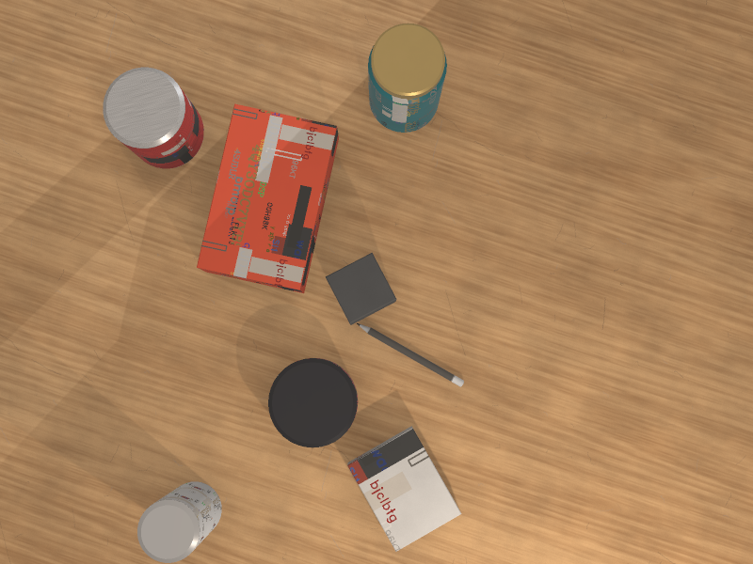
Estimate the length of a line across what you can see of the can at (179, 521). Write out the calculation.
Actual size: about 5.0 cm
Edge pixels: (158, 500), (200, 542)
Size in pixels = sqrt((200 - 158)^2 + (542 - 500)^2) = 59 px
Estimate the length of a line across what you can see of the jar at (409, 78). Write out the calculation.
Actual size: about 6.8 cm
Edge pixels: (368, 78), (444, 78)
Size in pixels = 444 - 368 = 76 px
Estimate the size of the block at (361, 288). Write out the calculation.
Actual size: about 5.1 cm
Edge pixels: (349, 265), (373, 312)
Size in pixels = sqrt((373 - 349)^2 + (312 - 265)^2) = 53 px
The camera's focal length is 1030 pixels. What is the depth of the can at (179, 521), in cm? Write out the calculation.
Distance from the camera = focal length * actual size / size in pixels = 1030 * 5.0 / 59 = 87.3 cm
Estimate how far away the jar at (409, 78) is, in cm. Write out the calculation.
Distance from the camera = focal length * actual size / size in pixels = 1030 * 6.8 / 76 = 92.2 cm
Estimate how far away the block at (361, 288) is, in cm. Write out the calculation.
Distance from the camera = focal length * actual size / size in pixels = 1030 * 5.1 / 53 = 99.1 cm
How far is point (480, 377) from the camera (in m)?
1.014
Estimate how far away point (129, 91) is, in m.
0.922
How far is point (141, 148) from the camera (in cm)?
92.6
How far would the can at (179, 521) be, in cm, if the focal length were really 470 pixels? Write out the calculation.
Distance from the camera = focal length * actual size / size in pixels = 470 * 5.0 / 59 = 39.8 cm
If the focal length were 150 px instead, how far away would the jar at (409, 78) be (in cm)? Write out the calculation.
Distance from the camera = focal length * actual size / size in pixels = 150 * 6.8 / 76 = 13.4 cm
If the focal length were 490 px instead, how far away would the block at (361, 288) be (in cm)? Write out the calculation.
Distance from the camera = focal length * actual size / size in pixels = 490 * 5.1 / 53 = 47.2 cm
